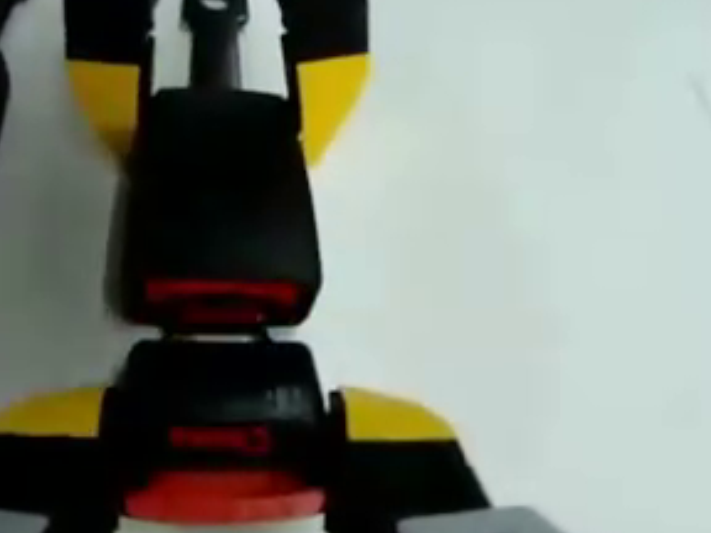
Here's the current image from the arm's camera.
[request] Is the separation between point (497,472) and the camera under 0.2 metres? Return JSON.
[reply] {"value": true}
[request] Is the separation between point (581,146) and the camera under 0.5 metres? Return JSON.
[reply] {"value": true}
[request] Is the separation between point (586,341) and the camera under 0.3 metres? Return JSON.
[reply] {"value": true}
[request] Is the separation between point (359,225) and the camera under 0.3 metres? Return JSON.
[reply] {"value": true}
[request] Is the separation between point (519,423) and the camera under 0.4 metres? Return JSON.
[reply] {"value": true}
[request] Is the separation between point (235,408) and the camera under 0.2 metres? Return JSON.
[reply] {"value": true}
